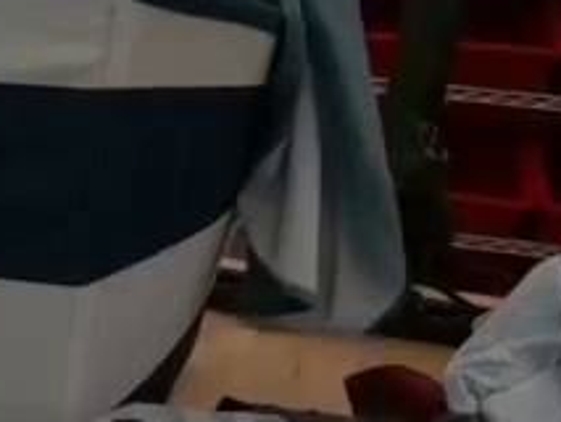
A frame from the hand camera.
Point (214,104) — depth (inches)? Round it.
I'd estimate 13 inches.
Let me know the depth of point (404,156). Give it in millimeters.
It's roughly 712 millimeters from the lens.
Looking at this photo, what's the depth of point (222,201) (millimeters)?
423 millimeters, roughly.
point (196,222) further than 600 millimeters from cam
No.
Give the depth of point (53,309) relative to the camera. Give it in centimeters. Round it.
Roughly 28 centimeters from the viewpoint.
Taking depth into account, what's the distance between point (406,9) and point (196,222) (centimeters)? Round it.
39 centimeters or so.
